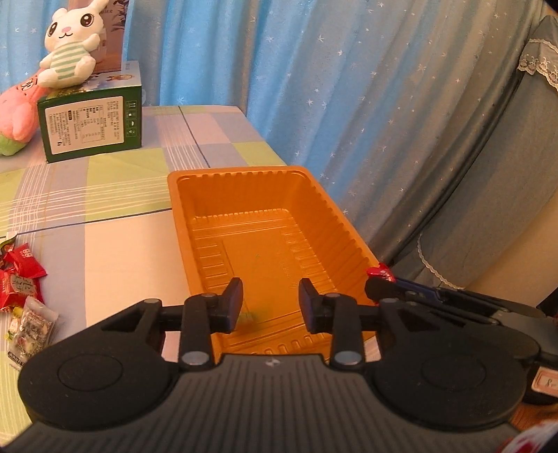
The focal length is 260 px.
Input: In this photo, does the blurred green trace seen at (247, 315) lie less than 20 inches from the point the shot was taken from? Write 1 for yes and 0 for no.
Output: 1
Input: How much more distant than the orange tray seen at (180, 223) is the green box seen at (91, 128)? A rough figure will do. Tell me briefly.
Output: Something like 4 inches.
Input: how far the green box seen at (91, 128) from the blurred green trace seen at (247, 315)
A rough figure will do. Tell me briefly.
Output: 16 inches
Input: Out of the red wrapper seen at (380, 272) and pixel (362, 216), which is closer in? Answer in a sentence.
Output: I'd say the red wrapper seen at (380, 272).
Input: Find the distance between pixel (69, 177) and the camera. A rough figure will do. Answer in a sentence.
Output: That's 14 inches.
